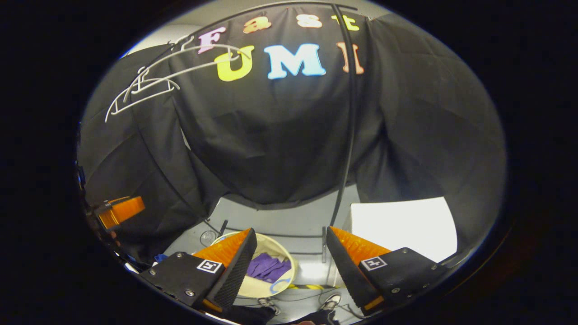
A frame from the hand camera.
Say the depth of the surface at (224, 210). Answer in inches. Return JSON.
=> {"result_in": 48.9}
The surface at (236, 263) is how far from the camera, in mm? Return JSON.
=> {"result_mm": 76}
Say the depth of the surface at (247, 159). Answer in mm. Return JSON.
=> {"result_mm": 1051}
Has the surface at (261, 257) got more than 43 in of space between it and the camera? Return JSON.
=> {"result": false}
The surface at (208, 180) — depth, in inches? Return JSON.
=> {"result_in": 48.8}
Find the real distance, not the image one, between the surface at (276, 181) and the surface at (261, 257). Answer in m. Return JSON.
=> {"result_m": 0.669}
